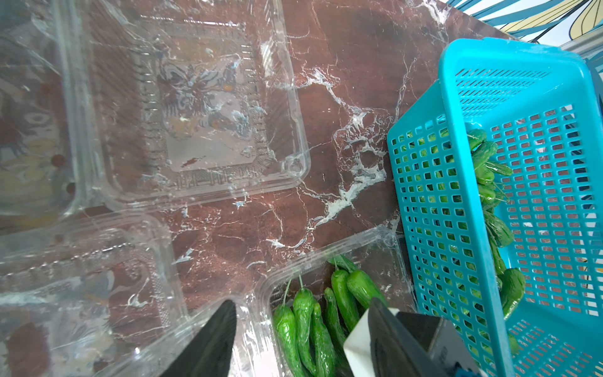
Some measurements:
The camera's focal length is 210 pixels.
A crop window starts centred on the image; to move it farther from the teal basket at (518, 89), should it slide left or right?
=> left
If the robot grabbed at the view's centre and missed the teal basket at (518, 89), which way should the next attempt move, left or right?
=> right
